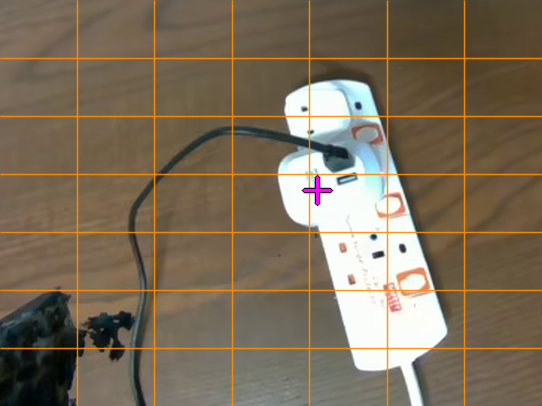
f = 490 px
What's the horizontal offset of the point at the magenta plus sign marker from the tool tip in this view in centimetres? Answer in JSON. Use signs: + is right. {"right_cm": 1.2}
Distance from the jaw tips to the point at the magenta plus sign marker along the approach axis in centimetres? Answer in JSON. {"value_cm": 20.7}
